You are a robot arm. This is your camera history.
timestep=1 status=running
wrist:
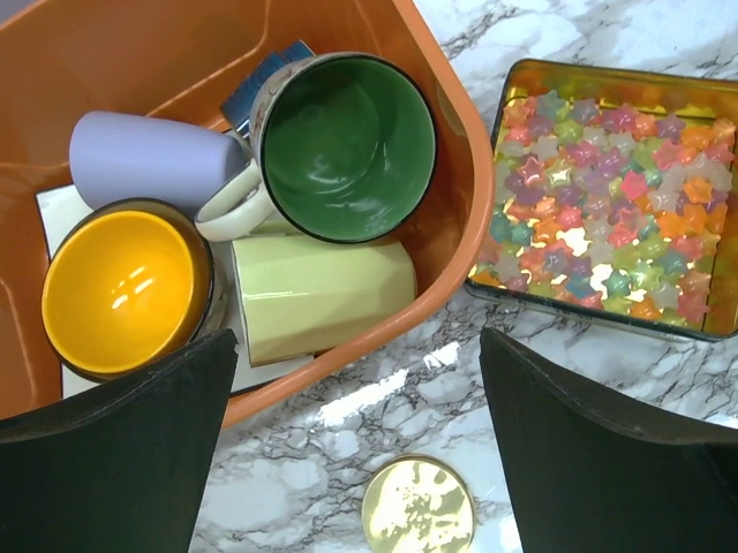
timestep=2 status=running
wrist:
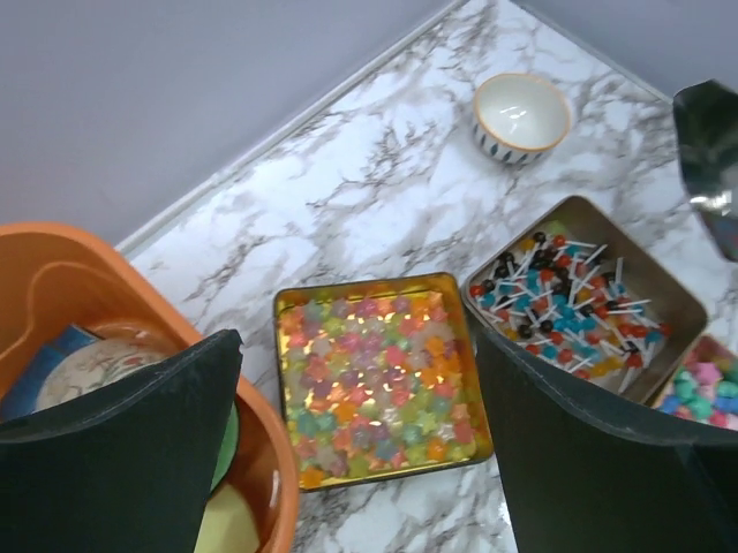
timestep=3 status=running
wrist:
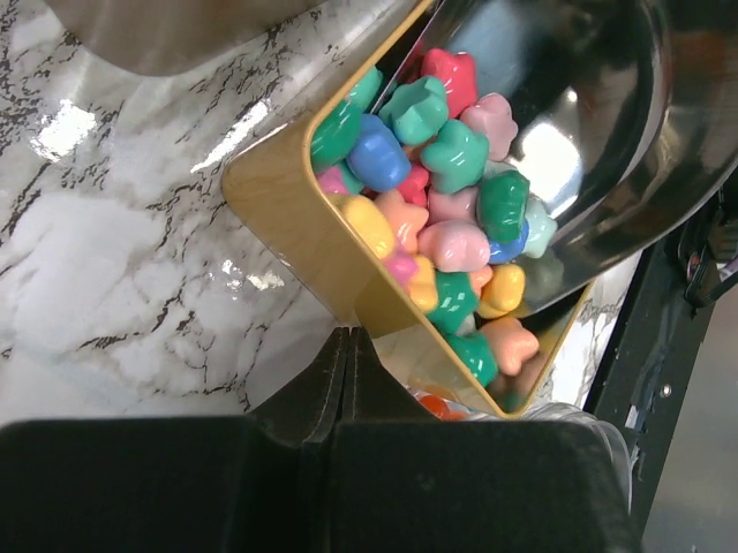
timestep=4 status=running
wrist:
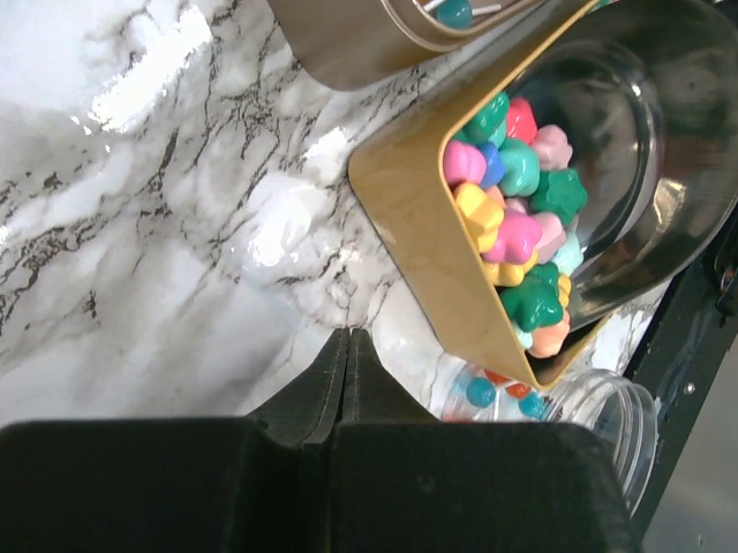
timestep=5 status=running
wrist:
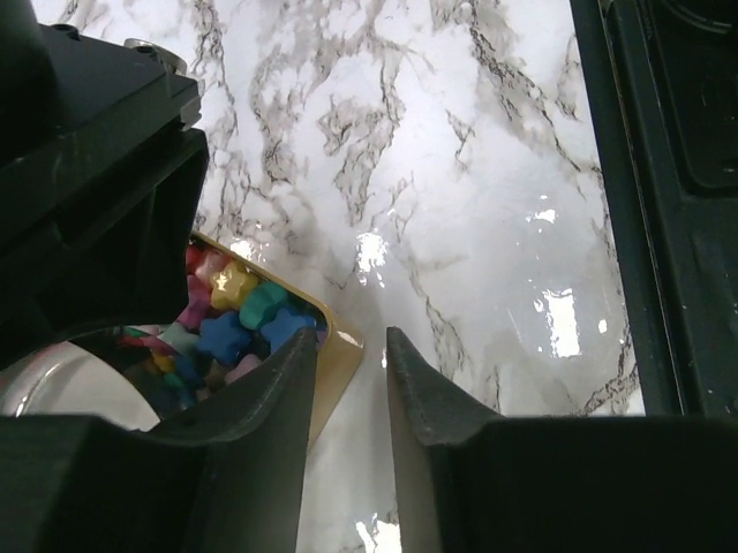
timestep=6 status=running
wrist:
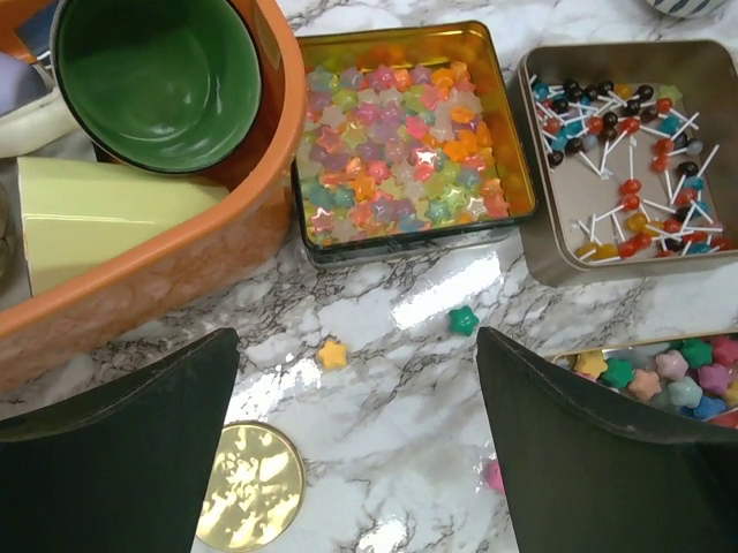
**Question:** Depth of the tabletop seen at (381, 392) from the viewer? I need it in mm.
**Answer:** 339 millimeters

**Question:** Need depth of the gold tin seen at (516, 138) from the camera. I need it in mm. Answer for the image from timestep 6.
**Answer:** 346 millimeters

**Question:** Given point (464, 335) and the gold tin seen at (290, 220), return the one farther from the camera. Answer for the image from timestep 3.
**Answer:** Point (464, 335)

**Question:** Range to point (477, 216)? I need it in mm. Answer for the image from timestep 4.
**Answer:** 152 millimeters

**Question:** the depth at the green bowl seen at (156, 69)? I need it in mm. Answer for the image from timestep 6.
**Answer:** 308 millimeters

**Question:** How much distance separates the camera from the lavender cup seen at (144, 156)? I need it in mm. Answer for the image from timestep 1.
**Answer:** 318 millimeters

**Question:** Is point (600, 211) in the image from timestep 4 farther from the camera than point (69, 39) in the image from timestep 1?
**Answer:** No

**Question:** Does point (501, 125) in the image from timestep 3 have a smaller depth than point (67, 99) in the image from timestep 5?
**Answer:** No

